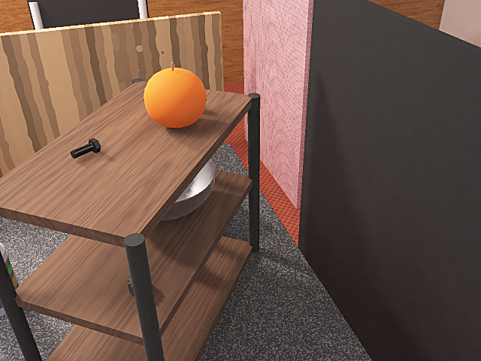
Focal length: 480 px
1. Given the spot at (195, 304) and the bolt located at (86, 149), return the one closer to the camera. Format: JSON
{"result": "bolt located at (86, 149)"}
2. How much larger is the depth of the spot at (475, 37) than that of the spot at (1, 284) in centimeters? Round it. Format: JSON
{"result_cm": 258}
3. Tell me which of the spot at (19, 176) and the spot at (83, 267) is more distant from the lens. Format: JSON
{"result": "spot at (83, 267)"}
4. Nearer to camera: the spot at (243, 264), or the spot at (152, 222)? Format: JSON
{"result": "spot at (152, 222)"}
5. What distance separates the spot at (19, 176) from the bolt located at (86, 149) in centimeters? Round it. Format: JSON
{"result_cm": 8}
